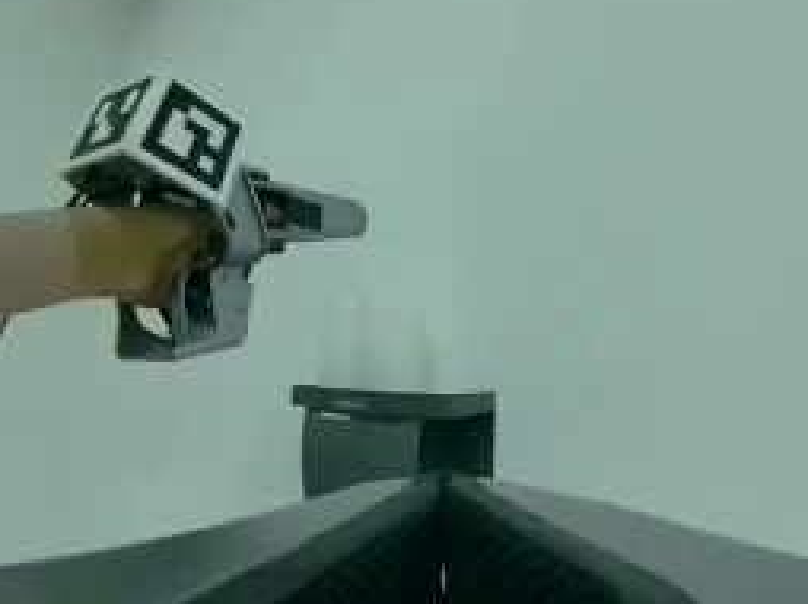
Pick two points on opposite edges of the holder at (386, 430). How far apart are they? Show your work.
Real size ≈ 17.2 cm
Edges: (303, 441), (494, 441)
Size in pixels = 494 - 303 = 191 px
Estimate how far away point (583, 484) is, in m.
0.381
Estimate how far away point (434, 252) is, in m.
0.507
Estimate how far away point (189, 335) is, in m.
0.256
